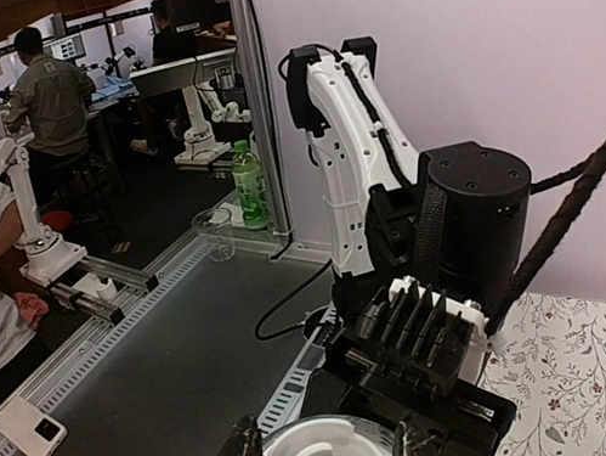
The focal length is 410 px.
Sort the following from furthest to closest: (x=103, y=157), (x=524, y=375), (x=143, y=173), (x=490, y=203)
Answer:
(x=143, y=173), (x=103, y=157), (x=524, y=375), (x=490, y=203)

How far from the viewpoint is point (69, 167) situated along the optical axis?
2.65 metres

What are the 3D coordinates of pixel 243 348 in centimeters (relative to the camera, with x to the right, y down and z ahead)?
(-9.9, 19.7, 65.9)

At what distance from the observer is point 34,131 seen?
7.755 ft

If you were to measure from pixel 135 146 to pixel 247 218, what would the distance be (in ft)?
9.64

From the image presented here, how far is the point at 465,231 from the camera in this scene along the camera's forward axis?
195 millimetres

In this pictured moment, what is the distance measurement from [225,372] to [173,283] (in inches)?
11.32

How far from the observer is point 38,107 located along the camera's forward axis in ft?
7.53

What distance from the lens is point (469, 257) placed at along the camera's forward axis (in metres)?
0.20

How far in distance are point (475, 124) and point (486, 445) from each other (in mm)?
559

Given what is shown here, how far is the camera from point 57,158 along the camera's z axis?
99.10 inches

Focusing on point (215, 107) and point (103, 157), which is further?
point (103, 157)

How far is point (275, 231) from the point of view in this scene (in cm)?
89.4

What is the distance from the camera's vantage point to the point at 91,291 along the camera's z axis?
33.17 inches

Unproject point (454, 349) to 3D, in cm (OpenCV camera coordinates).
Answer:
(4.4, 3.6, 11.2)

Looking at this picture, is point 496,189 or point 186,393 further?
point 186,393

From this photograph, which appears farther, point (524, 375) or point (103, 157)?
point (103, 157)

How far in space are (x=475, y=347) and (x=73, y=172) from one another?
3.14 metres

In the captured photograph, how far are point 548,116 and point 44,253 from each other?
1.08 m

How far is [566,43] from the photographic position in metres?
0.47

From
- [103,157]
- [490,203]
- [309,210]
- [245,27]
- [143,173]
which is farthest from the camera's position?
[143,173]

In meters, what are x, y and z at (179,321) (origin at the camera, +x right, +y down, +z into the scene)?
(-0.230, 0.173, 0.735)
